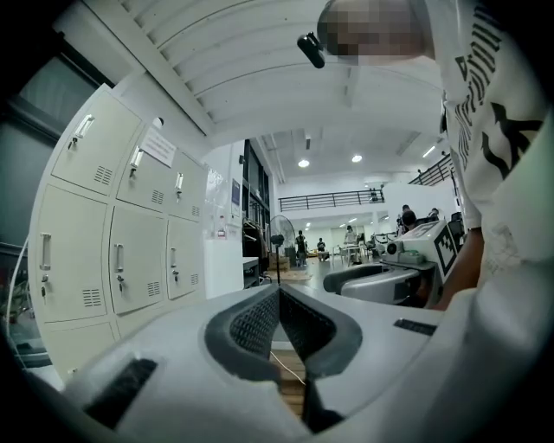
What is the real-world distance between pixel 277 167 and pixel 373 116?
4919mm

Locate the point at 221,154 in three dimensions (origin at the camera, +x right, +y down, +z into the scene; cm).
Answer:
(-88.6, -106.8, 190.2)

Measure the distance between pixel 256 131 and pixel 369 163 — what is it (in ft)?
21.735

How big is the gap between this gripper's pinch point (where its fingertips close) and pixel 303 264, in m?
5.316

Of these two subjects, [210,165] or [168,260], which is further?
[210,165]

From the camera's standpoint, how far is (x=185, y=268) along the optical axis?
66.0 cm

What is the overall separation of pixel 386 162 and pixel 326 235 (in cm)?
496.2

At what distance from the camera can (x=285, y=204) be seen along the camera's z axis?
6581mm

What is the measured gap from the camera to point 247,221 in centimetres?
257.9

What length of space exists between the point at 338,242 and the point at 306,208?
2.262m

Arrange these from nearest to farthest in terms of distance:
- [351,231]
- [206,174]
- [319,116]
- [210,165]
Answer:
[206,174]
[319,116]
[210,165]
[351,231]

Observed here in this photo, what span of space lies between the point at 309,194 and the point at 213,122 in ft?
18.183

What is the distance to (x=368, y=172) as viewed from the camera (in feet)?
19.550

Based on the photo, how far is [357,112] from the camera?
1132mm

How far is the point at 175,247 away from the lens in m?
0.613

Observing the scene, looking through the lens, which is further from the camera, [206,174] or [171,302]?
[206,174]

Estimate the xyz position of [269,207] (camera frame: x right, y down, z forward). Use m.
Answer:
(-0.289, -0.590, 5.827)

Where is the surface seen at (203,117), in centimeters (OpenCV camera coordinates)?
(-90.7, -130.1, 127.4)

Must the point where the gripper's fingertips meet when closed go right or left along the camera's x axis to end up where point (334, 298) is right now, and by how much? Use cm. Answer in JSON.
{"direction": "right", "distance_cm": 3.1}

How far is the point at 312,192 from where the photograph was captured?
251.17 inches

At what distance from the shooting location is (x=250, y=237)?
8.007ft

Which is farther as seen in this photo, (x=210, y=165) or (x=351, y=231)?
(x=351, y=231)

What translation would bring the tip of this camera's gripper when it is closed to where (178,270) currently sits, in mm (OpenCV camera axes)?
(-549, 226, 497)

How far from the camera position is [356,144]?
450.6cm

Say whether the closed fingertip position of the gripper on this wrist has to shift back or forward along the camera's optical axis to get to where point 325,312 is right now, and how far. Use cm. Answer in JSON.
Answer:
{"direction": "back", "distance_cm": 4.9}

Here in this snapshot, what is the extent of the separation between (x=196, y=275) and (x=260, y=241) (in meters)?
1.739

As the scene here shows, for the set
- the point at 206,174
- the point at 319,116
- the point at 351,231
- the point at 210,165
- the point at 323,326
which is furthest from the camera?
the point at 351,231
